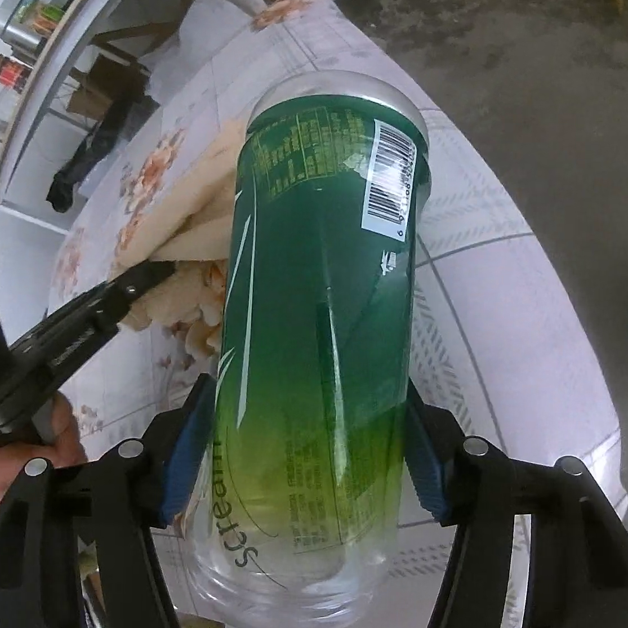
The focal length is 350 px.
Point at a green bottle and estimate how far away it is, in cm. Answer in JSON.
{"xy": [292, 524], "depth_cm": 8.4}
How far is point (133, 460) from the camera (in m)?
0.073
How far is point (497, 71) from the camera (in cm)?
63.7
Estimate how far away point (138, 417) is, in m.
0.286
